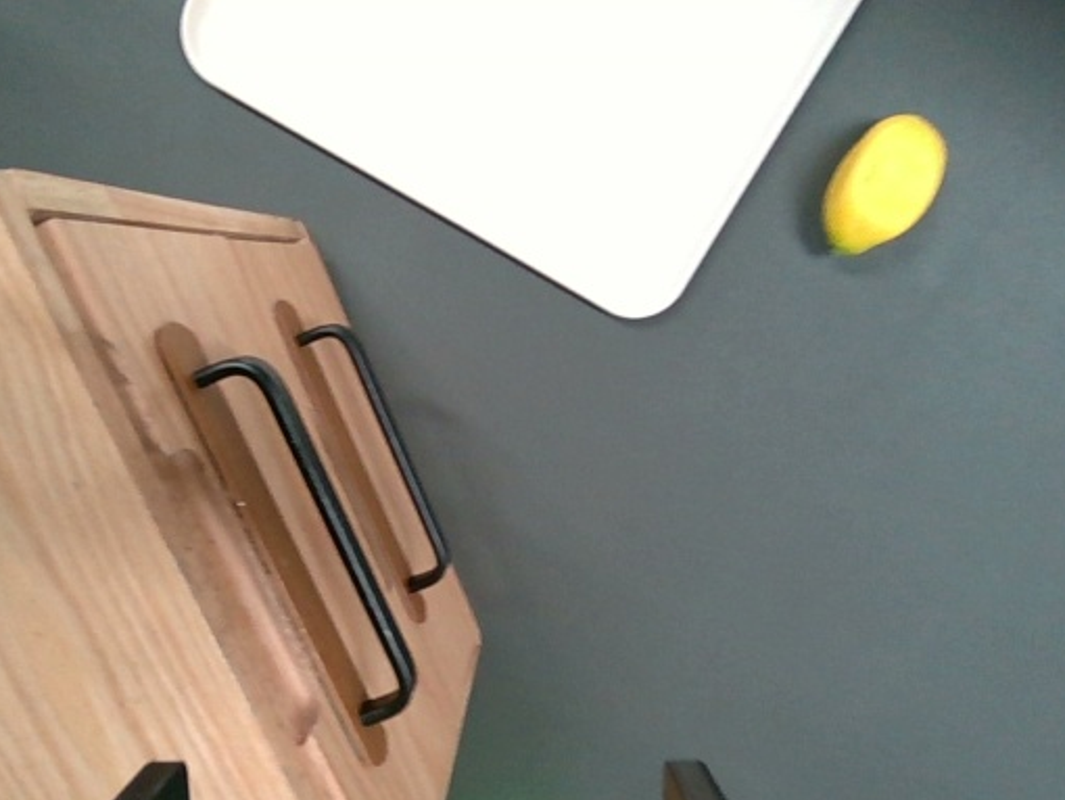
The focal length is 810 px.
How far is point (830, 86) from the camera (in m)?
0.504
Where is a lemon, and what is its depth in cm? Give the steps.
Location: (884, 186)
Edges: (846, 154), (920, 219)
Apparent size = sqrt((920 - 846)^2 + (219 - 154)^2) = 98 px
True size: about 6.0 cm
Depth = focal length * true size / apparent size = 810 * 6.0 / 98 = 49.6 cm
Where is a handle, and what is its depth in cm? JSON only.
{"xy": [318, 333], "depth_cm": 46.0}
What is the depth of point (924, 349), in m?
0.541
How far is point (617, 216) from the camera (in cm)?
53.9
